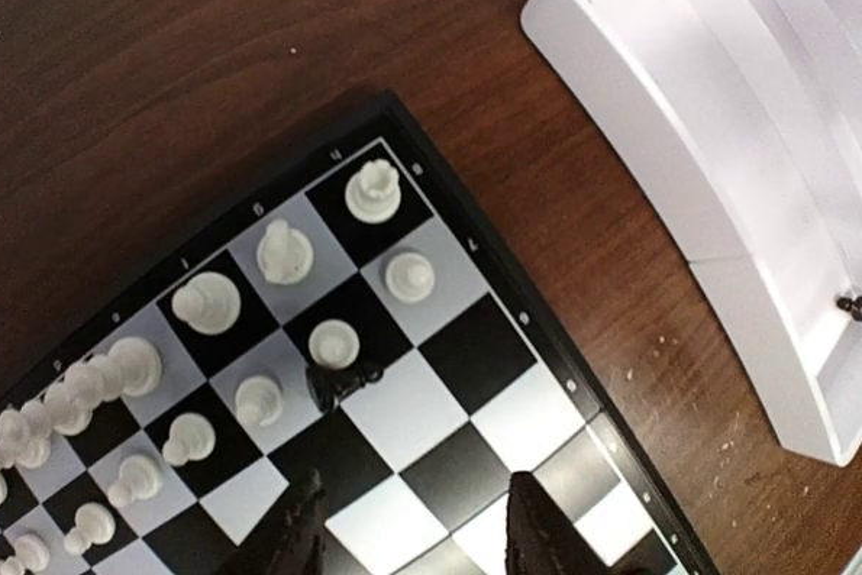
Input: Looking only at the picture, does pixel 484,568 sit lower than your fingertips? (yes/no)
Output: Yes.
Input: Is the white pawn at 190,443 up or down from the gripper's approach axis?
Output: In the end effector's frame, pointing straight at the white pawn at 190,443 requires the gripper to move down.
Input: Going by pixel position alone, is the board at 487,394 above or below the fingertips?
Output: The board at 487,394 appears above the fingertips in the 2D image.
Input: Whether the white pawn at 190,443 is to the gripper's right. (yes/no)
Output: no
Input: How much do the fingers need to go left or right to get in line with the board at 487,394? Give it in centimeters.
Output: Approximately 2.4 cm to the right.
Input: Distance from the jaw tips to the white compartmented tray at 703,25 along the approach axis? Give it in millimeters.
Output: Approx. 176 mm.
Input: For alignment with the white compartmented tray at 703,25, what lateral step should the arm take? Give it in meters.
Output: Roughly 0.151 m to the right for the white compartmented tray at 703,25.
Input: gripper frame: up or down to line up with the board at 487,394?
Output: In the tool frame, the vertical direction toward the board at 487,394 is down.
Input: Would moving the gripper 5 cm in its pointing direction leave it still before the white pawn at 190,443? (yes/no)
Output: no
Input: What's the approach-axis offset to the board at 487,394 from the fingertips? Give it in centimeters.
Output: About 6.2 cm, forward only.
